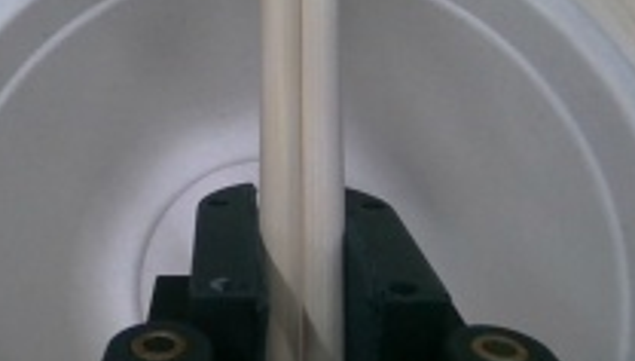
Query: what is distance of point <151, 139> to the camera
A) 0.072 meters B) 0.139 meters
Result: B) 0.139 meters
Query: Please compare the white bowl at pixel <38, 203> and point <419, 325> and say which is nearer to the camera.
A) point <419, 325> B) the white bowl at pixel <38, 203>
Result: A) point <419, 325>
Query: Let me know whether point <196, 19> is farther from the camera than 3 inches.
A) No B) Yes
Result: B) Yes
